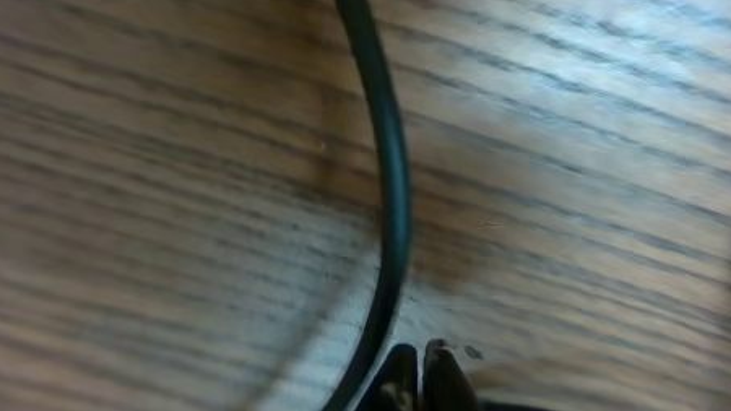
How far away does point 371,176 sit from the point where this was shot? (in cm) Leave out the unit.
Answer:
10.5
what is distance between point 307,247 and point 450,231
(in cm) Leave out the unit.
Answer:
3.0
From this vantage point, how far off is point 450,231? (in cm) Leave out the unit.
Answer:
10.7
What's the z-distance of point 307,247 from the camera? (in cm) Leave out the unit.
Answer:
11.2
